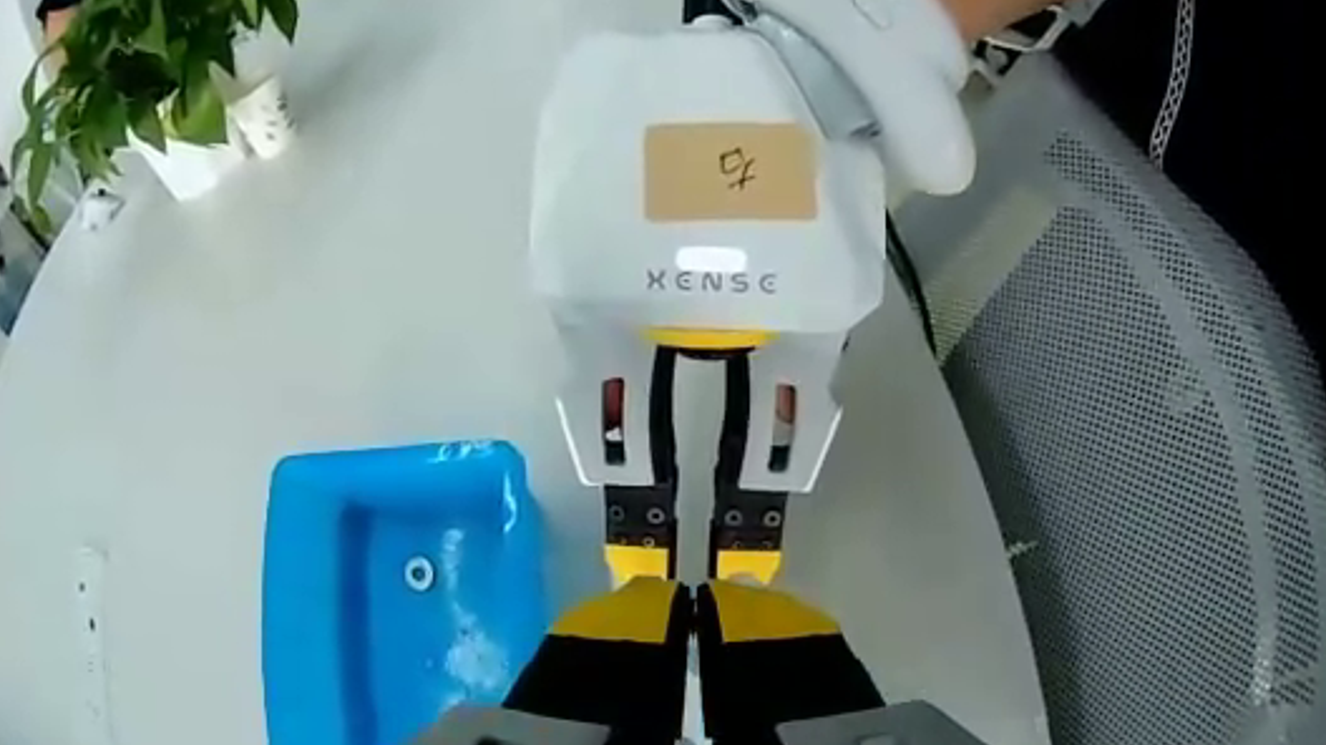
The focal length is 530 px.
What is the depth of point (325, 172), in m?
0.370
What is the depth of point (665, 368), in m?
0.155
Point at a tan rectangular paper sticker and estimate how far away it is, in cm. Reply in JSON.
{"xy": [710, 169], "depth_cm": 7.5}
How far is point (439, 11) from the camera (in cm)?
57.6
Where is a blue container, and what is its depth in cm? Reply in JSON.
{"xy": [408, 615], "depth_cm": 19.1}
